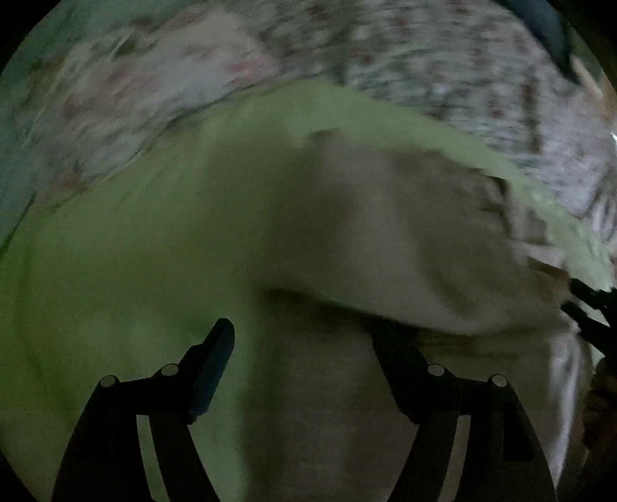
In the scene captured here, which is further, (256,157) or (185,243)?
(256,157)

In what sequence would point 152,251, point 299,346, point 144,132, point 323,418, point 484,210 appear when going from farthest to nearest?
point 484,210 > point 144,132 > point 152,251 > point 299,346 > point 323,418

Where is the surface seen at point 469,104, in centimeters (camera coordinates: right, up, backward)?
(31.8, 30.1, -30.1)

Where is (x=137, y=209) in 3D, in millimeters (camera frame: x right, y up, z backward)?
(-150, 46, -173)

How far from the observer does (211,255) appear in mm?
158

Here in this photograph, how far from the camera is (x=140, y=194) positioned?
183 mm

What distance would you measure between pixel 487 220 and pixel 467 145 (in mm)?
194

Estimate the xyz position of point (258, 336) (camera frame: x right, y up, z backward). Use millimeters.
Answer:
(-27, -44, -132)

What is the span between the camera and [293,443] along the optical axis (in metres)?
0.10

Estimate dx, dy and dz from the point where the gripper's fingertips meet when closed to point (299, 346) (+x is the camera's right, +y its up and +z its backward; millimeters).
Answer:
(-3, -15, -1)

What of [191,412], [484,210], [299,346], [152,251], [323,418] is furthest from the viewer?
[484,210]

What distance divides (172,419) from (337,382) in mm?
94

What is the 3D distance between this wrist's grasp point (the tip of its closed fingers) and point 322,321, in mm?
17

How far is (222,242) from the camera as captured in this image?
16.5 cm

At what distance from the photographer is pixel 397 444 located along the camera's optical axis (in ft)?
0.33

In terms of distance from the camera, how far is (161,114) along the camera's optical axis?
0.21m

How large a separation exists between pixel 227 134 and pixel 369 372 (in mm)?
271

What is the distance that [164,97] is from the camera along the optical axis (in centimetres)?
20.0

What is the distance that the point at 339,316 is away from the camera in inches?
5.72

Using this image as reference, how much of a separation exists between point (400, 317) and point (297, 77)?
0.42 meters

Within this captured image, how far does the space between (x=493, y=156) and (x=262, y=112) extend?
0.43 m

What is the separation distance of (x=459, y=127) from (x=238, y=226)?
0.46 meters

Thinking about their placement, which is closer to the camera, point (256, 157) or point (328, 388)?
point (328, 388)

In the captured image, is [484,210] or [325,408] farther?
[484,210]

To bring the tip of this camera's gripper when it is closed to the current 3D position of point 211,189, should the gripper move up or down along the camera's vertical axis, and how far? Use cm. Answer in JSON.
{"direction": "up", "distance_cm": 9.7}

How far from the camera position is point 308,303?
5.83 inches

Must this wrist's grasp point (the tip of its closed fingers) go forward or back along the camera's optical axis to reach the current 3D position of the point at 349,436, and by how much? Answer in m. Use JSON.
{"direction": "back", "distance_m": 0.027}
